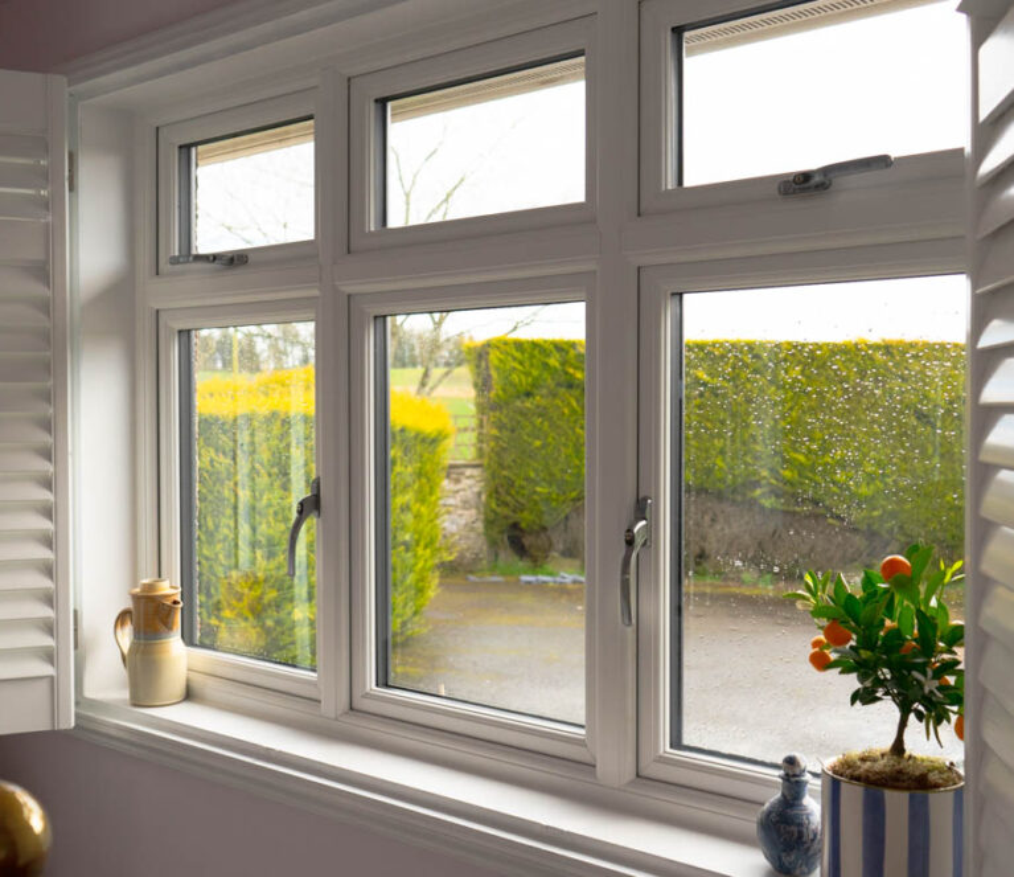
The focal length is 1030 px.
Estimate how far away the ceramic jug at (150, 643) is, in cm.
214.8
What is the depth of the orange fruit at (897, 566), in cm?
116.3
